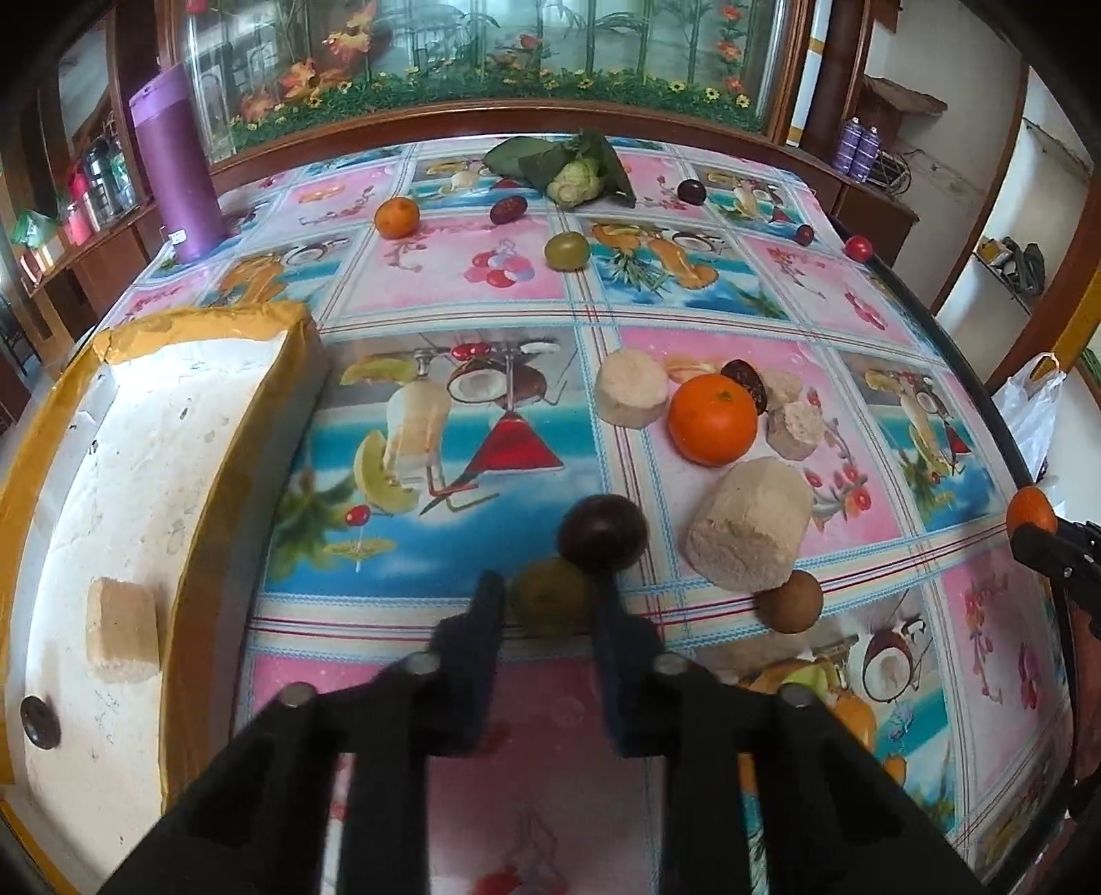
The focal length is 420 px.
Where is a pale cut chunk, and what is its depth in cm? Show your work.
Pixel: (632, 383)
Edge pixels: (595, 383), (668, 393)
Span in the image = √((668 - 595)² + (393 - 383)²) = 74 px
Real span ≈ 2.9 cm
Distance from the camera = focal length × real span / span in the image = 420 × 2.9 / 74 = 16.5 cm
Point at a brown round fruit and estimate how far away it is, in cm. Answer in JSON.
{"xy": [789, 607], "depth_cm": 10.9}
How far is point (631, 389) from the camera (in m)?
0.157
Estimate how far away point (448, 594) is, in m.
0.127
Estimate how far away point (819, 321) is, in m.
0.228
